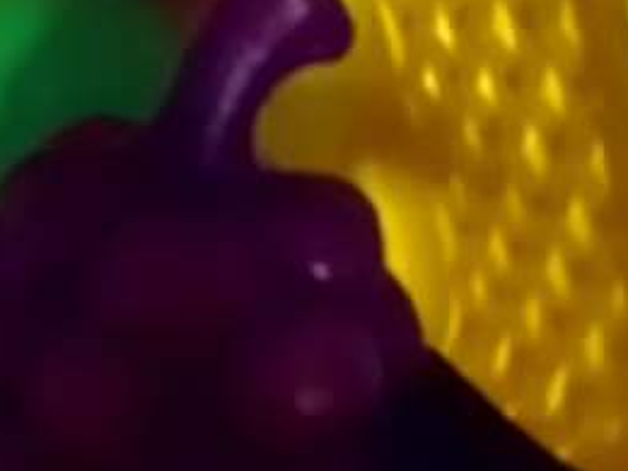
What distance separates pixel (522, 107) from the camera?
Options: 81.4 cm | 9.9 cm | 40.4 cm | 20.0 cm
20.0 cm

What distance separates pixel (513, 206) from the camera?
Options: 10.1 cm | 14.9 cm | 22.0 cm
22.0 cm

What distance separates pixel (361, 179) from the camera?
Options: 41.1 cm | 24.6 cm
24.6 cm

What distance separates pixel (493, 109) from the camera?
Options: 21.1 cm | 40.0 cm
21.1 cm

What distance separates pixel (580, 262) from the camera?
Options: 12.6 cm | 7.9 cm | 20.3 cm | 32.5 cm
20.3 cm

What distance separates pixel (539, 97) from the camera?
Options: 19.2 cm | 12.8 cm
19.2 cm

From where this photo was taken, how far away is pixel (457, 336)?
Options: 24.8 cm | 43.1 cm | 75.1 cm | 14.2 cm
24.8 cm

